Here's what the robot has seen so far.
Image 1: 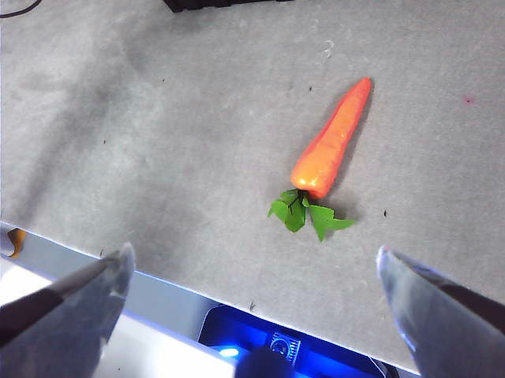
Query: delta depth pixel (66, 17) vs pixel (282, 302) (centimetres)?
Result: Around 27.6 centimetres, I think.
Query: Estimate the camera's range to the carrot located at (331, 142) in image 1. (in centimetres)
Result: About 35.4 centimetres from the camera.
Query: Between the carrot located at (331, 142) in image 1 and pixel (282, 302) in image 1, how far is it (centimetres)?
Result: The distance is about 16.9 centimetres.
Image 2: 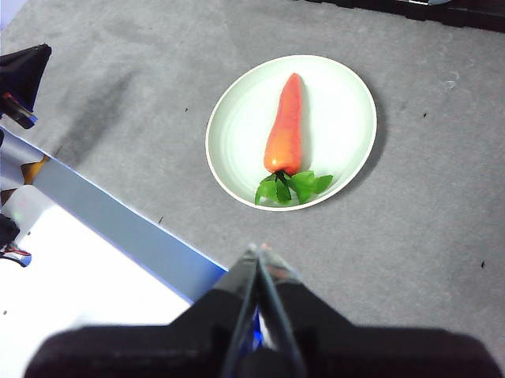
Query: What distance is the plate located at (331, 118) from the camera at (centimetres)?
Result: Estimated at 42.2 centimetres.
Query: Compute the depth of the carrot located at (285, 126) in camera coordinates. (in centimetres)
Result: The depth is 40.0 centimetres.
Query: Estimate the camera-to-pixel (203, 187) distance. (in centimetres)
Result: Close to 44.5 centimetres.
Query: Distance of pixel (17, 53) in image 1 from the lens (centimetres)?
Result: It's roughly 66.7 centimetres from the lens.
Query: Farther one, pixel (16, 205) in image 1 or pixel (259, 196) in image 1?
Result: Looks like pixel (16, 205) in image 1.
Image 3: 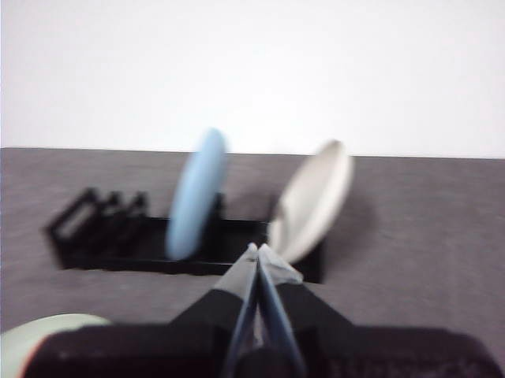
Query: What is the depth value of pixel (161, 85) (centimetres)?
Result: Pixel (161, 85) sits about 81.4 centimetres away.
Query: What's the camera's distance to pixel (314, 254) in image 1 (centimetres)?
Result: About 36.0 centimetres.
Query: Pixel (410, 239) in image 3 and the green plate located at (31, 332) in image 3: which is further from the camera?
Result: pixel (410, 239) in image 3
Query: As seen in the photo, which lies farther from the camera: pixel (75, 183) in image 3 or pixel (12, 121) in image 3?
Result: I'd go with pixel (12, 121) in image 3.
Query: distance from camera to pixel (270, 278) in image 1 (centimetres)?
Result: Roughly 37.1 centimetres.
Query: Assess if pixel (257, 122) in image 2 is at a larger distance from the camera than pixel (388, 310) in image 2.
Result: yep
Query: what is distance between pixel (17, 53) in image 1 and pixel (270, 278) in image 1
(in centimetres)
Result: Roughly 65.1 centimetres in a straight line.
